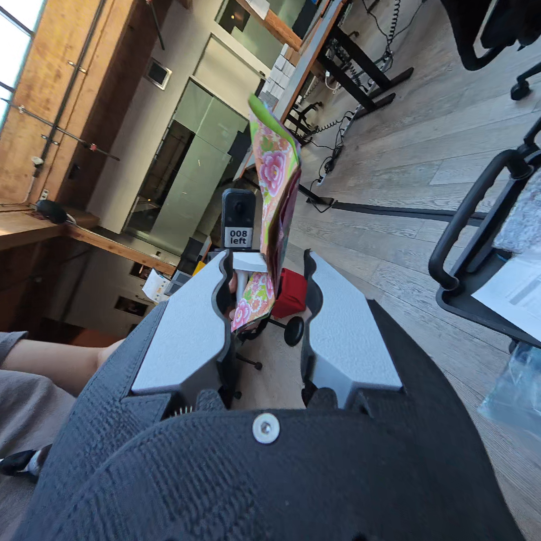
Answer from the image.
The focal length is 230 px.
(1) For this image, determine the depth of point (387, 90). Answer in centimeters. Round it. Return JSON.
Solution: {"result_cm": 222}
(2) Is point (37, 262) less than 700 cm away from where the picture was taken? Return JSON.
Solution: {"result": true}
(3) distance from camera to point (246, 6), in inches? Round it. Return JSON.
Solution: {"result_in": 151}
